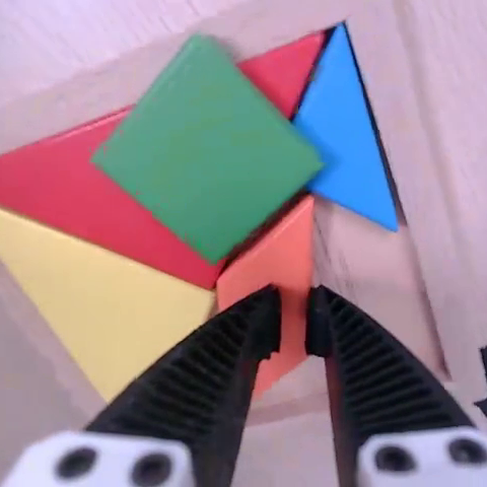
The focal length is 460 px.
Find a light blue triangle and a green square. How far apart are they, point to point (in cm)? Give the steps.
Light blue triangle: at (345, 152), depth ≈ 10.8 cm
Green square: at (205, 161), depth ≈ 10.5 cm
Offset in the image plane ≈ 3.2 cm
Depth offset = 10.8 - 10.5 = 0.3 cm
Total distance = √(offset in the image plane² + depth offset²) = √(3.2² + 0.3²) = 3.2 cm
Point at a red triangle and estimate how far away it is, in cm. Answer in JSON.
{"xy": [72, 198], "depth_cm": 11.6}
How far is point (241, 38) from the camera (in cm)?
10.0
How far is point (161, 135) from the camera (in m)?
0.10
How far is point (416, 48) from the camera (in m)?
0.10
